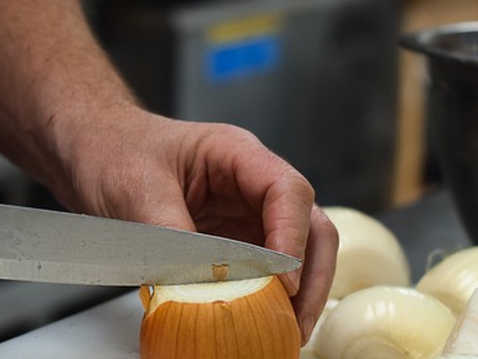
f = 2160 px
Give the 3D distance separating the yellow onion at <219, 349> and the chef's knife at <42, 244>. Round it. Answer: approximately 4 in
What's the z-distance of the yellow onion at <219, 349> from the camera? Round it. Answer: approximately 42 in
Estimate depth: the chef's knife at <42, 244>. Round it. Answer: approximately 43 in
